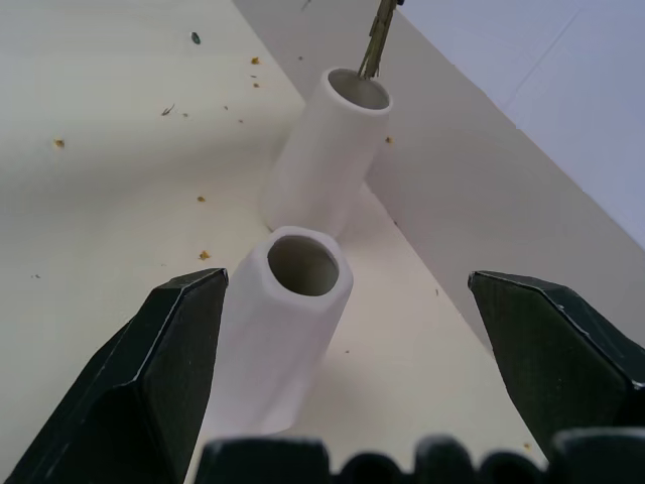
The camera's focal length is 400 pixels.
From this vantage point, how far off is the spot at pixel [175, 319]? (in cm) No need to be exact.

7 centimetres

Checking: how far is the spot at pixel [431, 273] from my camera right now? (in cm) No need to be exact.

41 centimetres

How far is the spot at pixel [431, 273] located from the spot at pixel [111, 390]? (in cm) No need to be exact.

38 centimetres

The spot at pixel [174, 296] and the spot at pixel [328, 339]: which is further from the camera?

the spot at pixel [328, 339]

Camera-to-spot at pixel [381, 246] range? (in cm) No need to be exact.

40 centimetres

